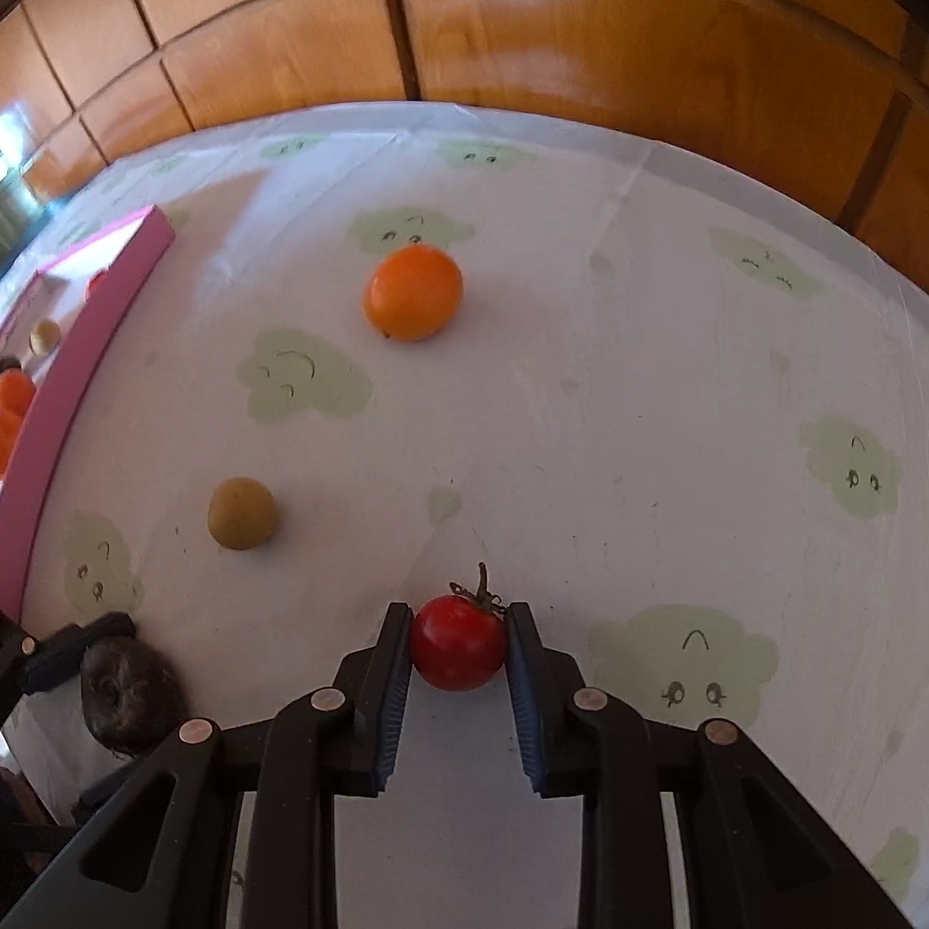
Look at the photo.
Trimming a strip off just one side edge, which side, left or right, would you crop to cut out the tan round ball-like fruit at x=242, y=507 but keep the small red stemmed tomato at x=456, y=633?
left
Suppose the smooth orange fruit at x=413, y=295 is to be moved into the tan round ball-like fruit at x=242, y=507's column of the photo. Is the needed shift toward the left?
yes
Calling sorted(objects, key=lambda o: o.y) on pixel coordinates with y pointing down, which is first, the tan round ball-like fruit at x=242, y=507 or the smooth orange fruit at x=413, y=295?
the smooth orange fruit
